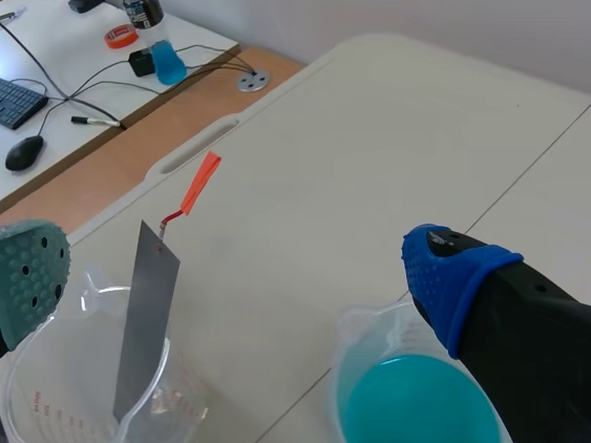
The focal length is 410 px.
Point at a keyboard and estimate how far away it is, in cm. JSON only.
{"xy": [5, 102], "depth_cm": 101.7}
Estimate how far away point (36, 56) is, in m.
1.170
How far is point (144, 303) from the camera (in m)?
0.224
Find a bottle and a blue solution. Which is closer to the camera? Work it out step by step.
Bottle: at (140, 2), depth ≈ 78.6 cm
Blue solution: at (170, 68), depth ≈ 91.6 cm
Comparison: 78.6 < 91.6
Answer: bottle
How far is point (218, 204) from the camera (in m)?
0.386
